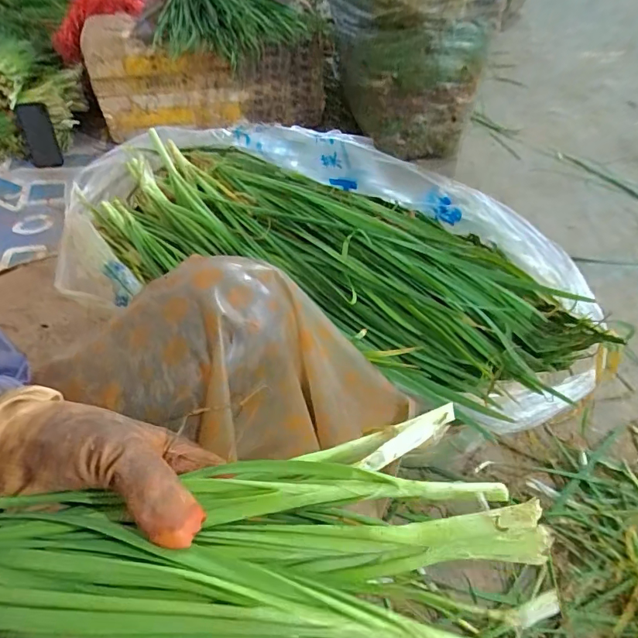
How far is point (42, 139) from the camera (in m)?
1.19
